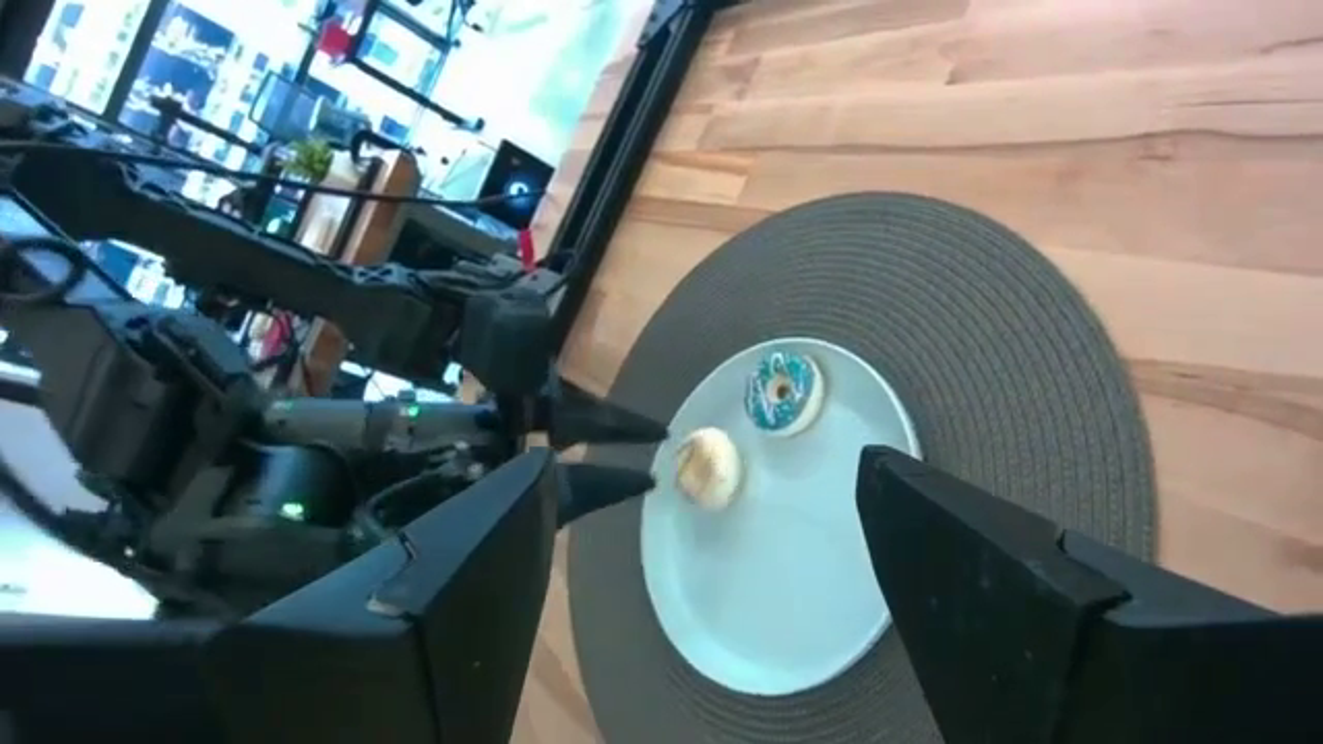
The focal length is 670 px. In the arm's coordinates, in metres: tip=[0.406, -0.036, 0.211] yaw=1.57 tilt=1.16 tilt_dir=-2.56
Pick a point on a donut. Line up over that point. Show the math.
Donut: pixel (782, 391)
Going straight down, the gripper lands at: (1187, 620)
Gap right in the picture ≈ -0.147 m
Gap up in the picture ≈ 0.140 m
Picture right, in the arm's axes = (cos(yaw), sin(yaw)) = (cos(1.57), sin(1.57)) = (0.001, 1.000)
Picture up, in the arm's axes = (-sin(yaw), cos(yaw)) = (-1.000, 0.001)
Move = gap right · picture right + gap up · picture up = -0.147 · (0.001, 1.000) + 0.140 · (-1.000, 0.001) = (-0.140, -0.147) m
Target = tip + move = (0.406, -0.036) + (-0.140, -0.147) = (0.266, -0.183) m
Length of the move = √((-0.140)² + (-0.147)²) = 0.203 m
Lined up before moving (within 0.02 m)? 0.203 ≥ 0.02, so no
